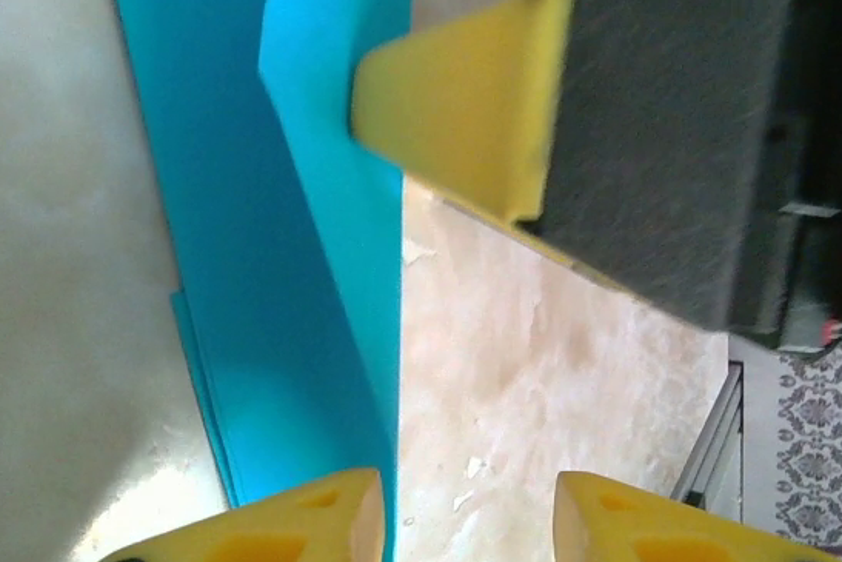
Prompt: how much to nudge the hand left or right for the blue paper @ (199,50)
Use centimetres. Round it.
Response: 4cm to the left.

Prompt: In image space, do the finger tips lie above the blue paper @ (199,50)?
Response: No.

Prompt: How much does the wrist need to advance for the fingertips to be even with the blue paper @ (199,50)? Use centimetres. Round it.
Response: 3cm ahead.

